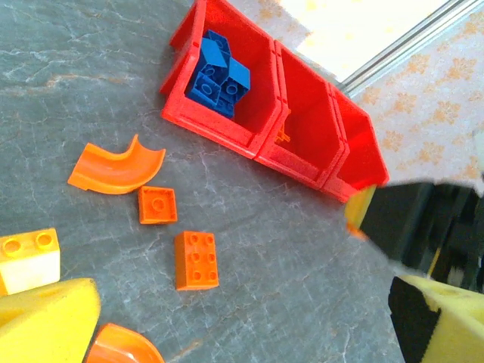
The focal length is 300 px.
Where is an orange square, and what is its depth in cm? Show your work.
Position in the image: (157, 204)
Edges: (138, 205), (175, 205)
Span in the image = 175 − 138 = 37 px
Real span ≈ 3.3 cm
Depth = focal length × real span / span in the image = 300 × 3.3 / 37 = 26.8 cm
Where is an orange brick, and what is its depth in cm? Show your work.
Position in the image: (197, 259)
Edges: (195, 231), (197, 289)
Span in the image = √((197 − 195)² + (289 − 231)²) = 58 px
Real span ≈ 4.9 cm
Depth = focal length × real span / span in the image = 300 × 4.9 / 58 = 25.3 cm
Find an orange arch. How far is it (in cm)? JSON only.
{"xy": [117, 166], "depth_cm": 25.5}
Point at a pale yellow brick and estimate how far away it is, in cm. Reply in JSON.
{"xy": [29, 259], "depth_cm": 17.5}
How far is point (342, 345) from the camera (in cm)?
35.5
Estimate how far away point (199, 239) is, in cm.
26.4
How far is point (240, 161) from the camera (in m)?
0.380
